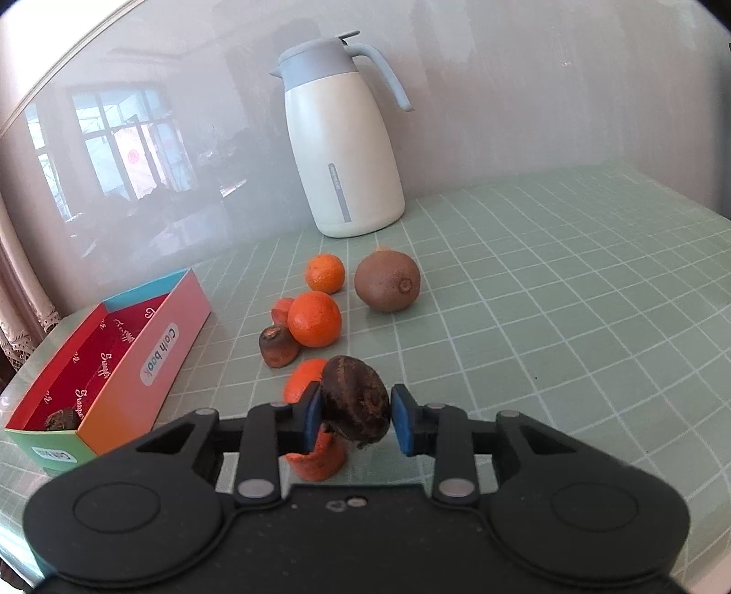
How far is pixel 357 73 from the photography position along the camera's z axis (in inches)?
13.33

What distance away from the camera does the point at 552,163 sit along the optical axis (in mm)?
472

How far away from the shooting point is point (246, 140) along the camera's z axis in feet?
1.524

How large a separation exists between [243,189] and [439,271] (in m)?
0.366

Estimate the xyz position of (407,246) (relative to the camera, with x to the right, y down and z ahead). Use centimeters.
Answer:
(5.3, -6.8, 36.1)

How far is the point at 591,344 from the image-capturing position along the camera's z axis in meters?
0.179

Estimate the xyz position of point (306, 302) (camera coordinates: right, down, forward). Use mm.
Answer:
(-37, -6, 242)

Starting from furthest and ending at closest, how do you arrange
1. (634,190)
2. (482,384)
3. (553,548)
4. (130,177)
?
(130,177) → (634,190) → (482,384) → (553,548)

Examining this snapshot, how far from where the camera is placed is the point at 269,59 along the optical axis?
0.396 m

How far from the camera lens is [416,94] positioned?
428mm

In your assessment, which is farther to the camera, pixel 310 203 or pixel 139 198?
pixel 139 198

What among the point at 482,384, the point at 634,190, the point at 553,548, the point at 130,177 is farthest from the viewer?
the point at 130,177

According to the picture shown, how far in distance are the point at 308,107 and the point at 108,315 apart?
36.5 cm

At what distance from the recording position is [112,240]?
21.22 inches

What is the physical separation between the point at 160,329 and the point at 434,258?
0.264 metres

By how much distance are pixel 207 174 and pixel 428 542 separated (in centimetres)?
57.7

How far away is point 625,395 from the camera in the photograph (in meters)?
0.140

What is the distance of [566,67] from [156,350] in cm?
69.2

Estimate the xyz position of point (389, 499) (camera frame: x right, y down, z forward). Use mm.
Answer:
(5, 34, 54)

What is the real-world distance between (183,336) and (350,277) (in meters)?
0.176

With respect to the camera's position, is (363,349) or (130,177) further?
(130,177)

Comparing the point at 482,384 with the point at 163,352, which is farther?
the point at 163,352

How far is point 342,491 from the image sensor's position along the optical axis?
2.21 inches
